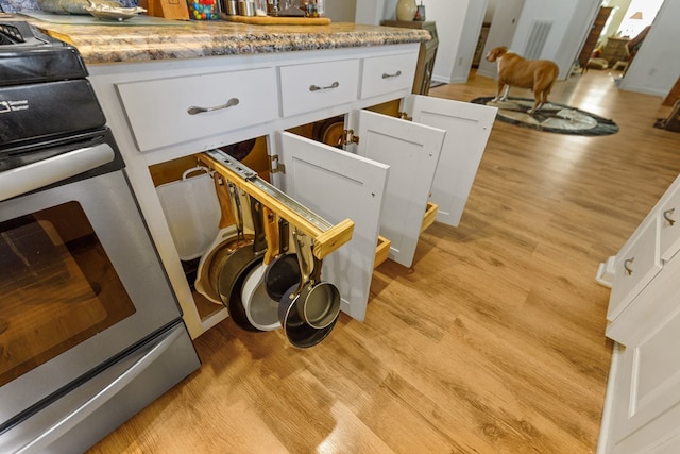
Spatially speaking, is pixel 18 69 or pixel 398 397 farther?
pixel 398 397

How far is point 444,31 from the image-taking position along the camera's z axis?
4934 mm

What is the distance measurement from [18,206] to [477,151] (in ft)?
4.69

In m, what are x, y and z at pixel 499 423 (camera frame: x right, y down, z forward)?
(0.49, 0.60, 0.93)

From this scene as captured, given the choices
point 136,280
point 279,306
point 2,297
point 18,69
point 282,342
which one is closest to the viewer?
point 18,69

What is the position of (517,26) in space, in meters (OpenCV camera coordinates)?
(3.12, -3.52, 5.35)

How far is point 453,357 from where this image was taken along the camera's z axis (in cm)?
111

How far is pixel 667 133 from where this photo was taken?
136 inches

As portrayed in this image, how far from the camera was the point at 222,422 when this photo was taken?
90cm

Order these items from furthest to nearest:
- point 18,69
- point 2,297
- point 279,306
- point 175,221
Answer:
point 175,221 > point 279,306 > point 2,297 > point 18,69

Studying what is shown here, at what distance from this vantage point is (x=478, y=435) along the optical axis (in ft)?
2.98

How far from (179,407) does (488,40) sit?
7.55 m

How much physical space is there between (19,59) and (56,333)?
499 mm

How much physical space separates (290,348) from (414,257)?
2.52 ft

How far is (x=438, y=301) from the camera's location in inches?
52.1

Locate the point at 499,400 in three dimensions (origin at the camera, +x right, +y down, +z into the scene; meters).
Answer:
(0.52, 0.56, 0.99)

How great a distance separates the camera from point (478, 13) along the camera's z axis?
4727mm

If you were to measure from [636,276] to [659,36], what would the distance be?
20.8ft

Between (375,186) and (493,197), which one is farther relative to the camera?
(493,197)

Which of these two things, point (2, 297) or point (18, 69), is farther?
point (2, 297)

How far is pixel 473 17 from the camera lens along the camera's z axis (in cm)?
471

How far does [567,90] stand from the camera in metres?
5.20

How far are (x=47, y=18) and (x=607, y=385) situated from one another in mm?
1997
